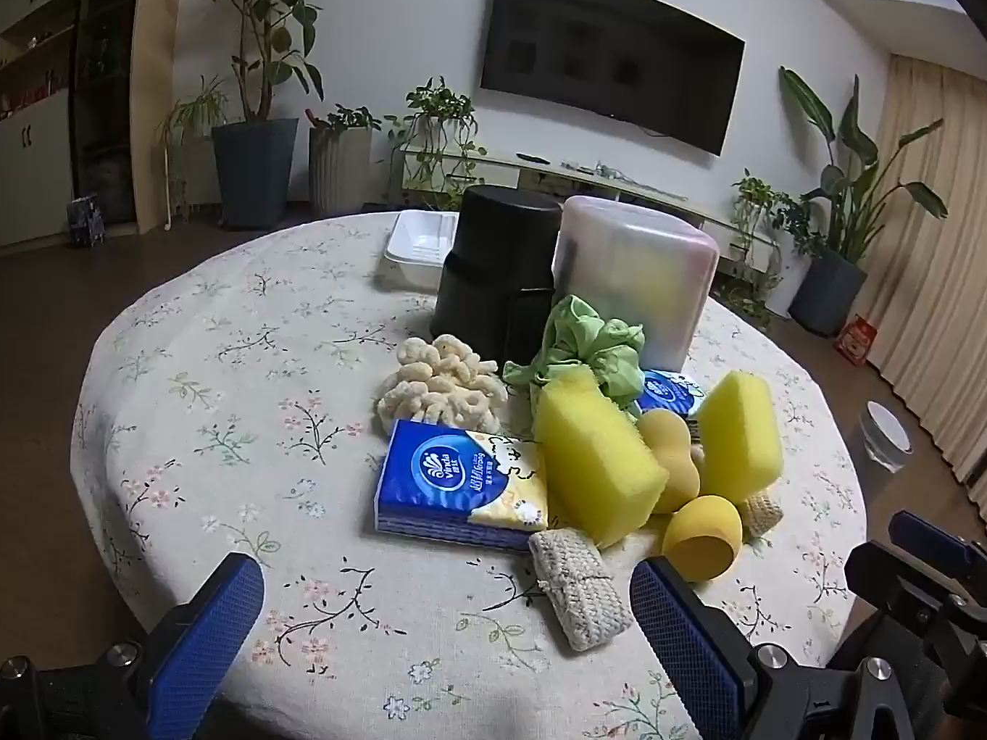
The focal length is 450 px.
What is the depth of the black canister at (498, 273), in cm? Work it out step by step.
Physical size ≈ 7.4 cm
Endpoints: (445, 261), (553, 286)
Apparent size = √((553 - 445)² + (286 - 261)²) = 111 px
Distance from the camera = focal length × physical size / apparent size = 450 × 7.4 / 111 = 30.0 cm
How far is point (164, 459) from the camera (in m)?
0.21
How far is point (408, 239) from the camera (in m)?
0.47
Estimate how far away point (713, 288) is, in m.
2.02
